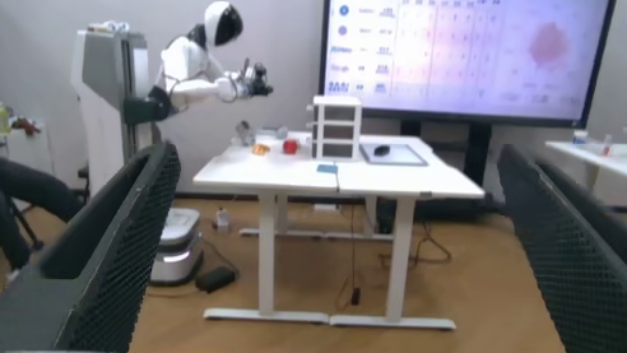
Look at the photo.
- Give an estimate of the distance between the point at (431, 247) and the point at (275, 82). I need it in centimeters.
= 171.0
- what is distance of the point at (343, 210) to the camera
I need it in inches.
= 134.3
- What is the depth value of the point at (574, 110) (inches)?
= 115.0
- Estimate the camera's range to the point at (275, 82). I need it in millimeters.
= 3273
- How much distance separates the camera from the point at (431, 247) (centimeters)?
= 280.4
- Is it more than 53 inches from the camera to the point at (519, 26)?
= yes
